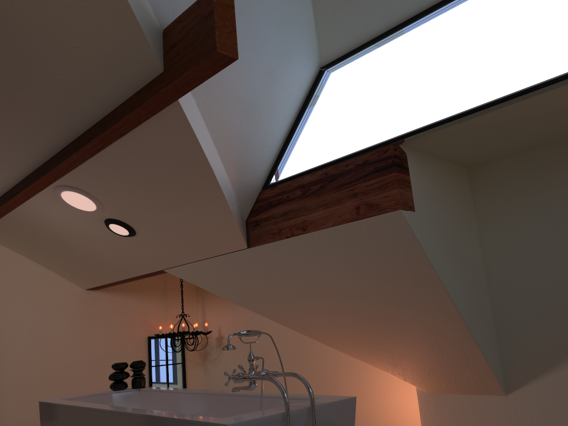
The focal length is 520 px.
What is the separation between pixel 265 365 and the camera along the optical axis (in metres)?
5.17

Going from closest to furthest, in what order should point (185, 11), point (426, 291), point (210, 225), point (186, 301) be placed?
point (185, 11) → point (426, 291) → point (210, 225) → point (186, 301)

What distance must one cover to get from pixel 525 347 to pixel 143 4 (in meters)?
2.58

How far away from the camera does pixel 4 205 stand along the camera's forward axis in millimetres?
3777

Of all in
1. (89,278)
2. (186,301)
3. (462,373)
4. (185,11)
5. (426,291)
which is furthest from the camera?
(186,301)

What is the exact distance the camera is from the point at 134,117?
249cm

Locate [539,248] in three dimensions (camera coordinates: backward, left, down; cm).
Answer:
(-287, -141, 20)

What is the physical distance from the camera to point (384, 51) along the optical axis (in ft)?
9.53

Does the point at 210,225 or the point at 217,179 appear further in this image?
the point at 210,225

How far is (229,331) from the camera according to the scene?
5.64 metres

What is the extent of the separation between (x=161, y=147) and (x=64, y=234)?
6.20 feet

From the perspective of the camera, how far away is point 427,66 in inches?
106

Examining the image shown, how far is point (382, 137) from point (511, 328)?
1309 mm

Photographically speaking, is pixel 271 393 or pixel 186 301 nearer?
pixel 271 393

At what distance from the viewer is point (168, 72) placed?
2236 mm

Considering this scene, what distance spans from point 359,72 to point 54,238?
2.87 meters

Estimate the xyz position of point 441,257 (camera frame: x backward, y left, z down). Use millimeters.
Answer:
(-2762, -837, 238)

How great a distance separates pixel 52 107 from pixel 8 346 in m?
2.92

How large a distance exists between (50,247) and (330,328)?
2625 millimetres

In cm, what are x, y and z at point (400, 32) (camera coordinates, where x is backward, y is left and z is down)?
(-283, -62, -96)

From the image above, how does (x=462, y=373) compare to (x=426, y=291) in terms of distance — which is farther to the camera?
(x=462, y=373)

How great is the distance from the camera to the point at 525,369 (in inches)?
112

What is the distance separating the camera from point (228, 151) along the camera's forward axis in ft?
9.92
